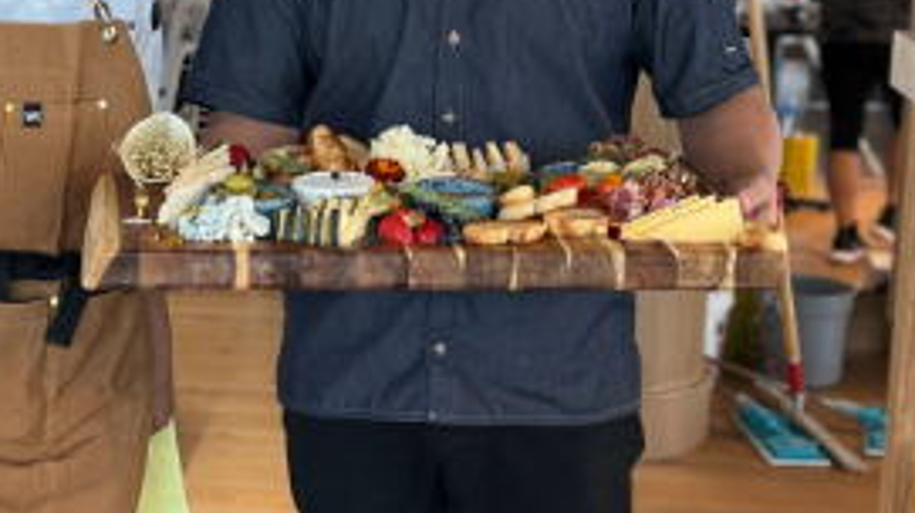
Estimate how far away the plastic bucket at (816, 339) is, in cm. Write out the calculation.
Opposite edges: (811, 274), (811, 390)
Physical size ≈ 30.8 cm
Size in pixels = 390 - 274 = 116 px
Focal length ≈ 1820 px
Distance = focal length * physical size / size in pixels = 1820 * 30.8 / 116 = 483.2 cm
